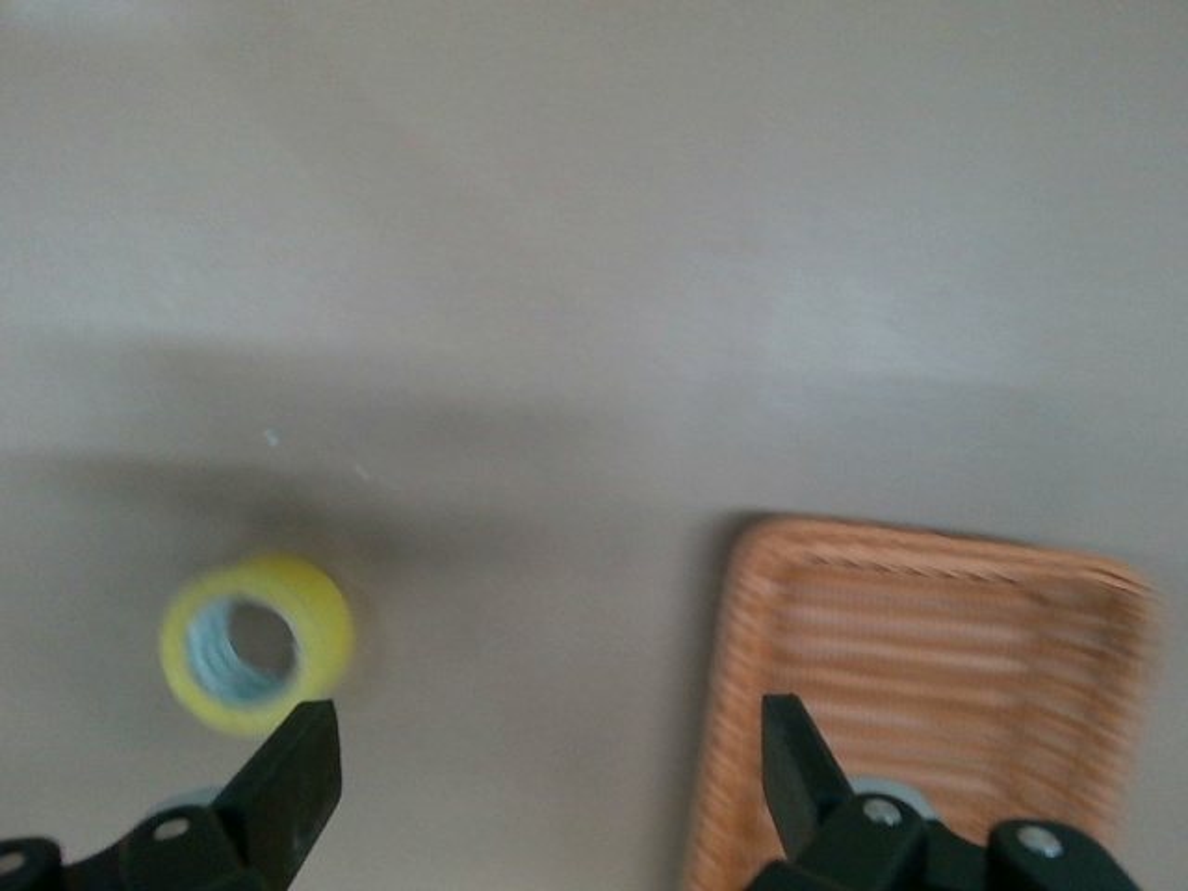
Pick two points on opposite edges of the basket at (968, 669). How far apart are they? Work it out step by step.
Physical span ≈ 24.7 cm
Edge pixels: (710, 698), (1131, 754)
Span in the image = √((1131 − 710)² + (754 − 698)²) = 425 px
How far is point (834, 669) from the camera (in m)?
0.483
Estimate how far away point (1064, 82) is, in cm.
43.9
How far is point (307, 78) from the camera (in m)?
0.459
